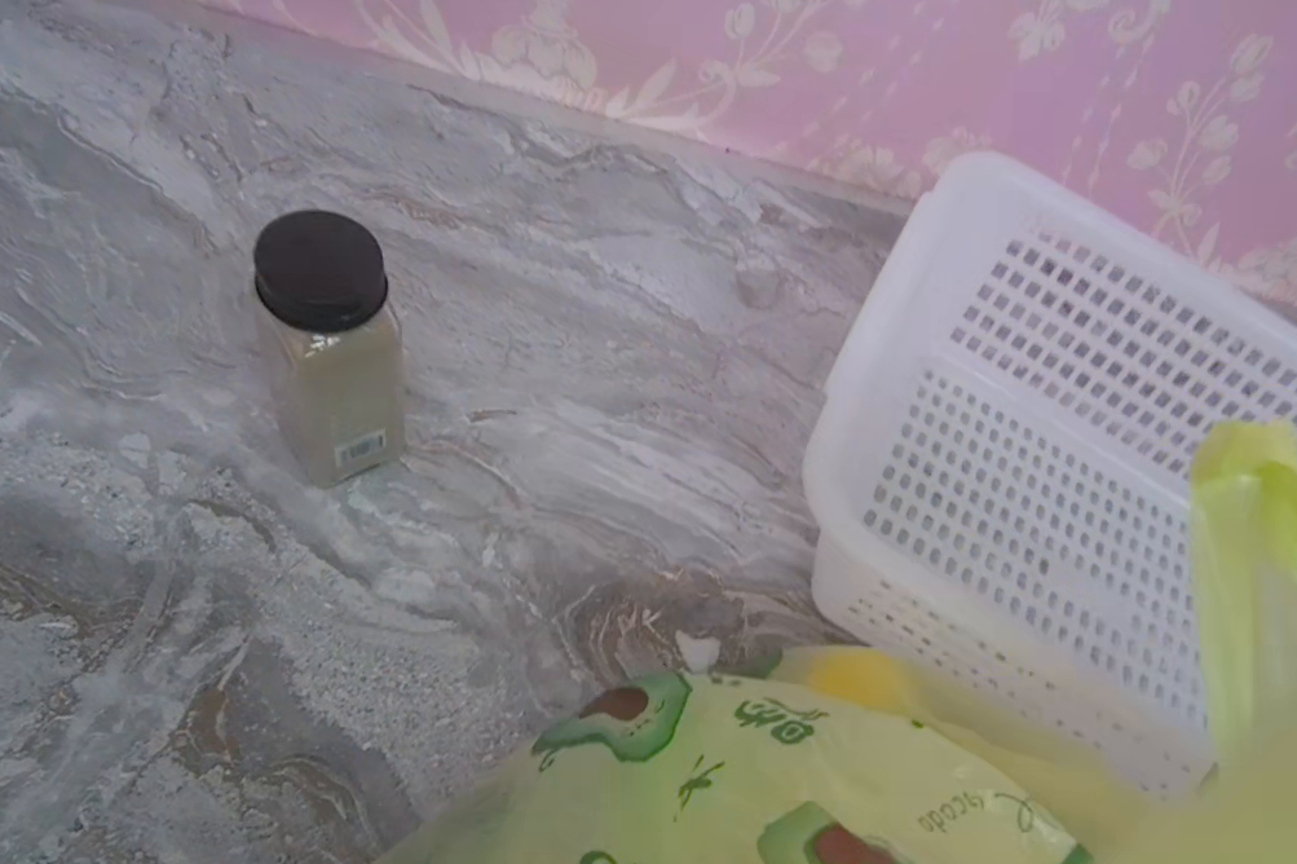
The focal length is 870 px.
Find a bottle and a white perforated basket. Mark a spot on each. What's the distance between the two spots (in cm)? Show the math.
Bottle: pixel (331, 349), depth ~ 31.3 cm
White perforated basket: pixel (1048, 361), depth ~ 50.2 cm
Gap in the image plane ~ 33.1 cm
Depth gap = 50.2 - 31.3 = 18.9 cm
Distance = sqrt(gap in the image plane**2 + depth gap**2) = sqrt(33.1**2 + 18.9**2) = 38.1 cm
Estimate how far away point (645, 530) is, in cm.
41.6
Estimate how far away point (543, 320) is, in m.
0.458
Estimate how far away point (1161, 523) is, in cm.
50.8
